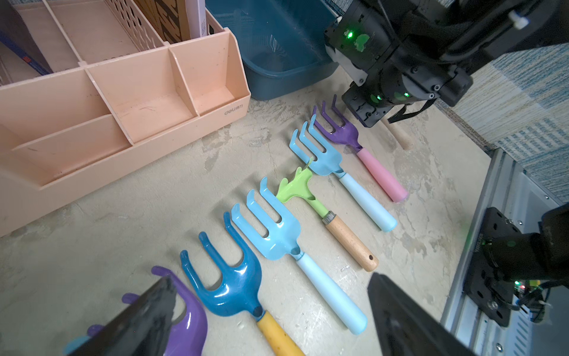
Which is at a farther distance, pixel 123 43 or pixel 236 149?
pixel 123 43

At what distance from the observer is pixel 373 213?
306mm

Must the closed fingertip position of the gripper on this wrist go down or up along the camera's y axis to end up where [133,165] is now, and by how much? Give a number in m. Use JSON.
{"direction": "up", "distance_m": 0.059}

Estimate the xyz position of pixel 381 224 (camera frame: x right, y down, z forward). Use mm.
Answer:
(162, 74, 304)

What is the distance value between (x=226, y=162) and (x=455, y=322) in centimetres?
39.1

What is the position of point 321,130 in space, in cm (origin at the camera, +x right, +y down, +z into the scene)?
(8.2, -7.1, 35.7)

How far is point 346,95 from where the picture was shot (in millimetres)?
307

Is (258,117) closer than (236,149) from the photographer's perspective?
No

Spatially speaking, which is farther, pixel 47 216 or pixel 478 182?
pixel 478 182

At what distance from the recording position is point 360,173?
34.6 centimetres

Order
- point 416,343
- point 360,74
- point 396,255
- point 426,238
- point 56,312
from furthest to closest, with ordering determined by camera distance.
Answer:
1. point 426,238
2. point 396,255
3. point 360,74
4. point 56,312
5. point 416,343

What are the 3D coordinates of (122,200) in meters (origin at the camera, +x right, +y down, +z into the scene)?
(-0.178, 0.030, 0.232)

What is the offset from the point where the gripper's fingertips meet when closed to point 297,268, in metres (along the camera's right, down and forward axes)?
(0.028, 0.064, 0.159)

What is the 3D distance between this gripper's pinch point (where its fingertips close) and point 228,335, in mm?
165

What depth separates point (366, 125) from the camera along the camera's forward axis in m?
0.309

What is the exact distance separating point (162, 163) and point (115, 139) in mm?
55

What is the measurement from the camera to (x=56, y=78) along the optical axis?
171mm

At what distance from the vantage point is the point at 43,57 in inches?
10.51

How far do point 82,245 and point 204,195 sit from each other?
0.420 feet

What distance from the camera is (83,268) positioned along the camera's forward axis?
199 millimetres

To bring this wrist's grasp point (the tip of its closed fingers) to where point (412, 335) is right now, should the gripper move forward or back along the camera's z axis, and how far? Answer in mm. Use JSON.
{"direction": "back", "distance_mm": 25}

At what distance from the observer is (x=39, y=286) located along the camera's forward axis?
0.186m

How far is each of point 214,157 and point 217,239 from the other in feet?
0.347

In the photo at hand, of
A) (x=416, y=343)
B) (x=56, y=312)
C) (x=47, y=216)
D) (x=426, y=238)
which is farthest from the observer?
(x=426, y=238)

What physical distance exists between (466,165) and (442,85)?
14.19 inches

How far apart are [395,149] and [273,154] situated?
0.851ft

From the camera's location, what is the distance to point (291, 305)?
0.774 feet
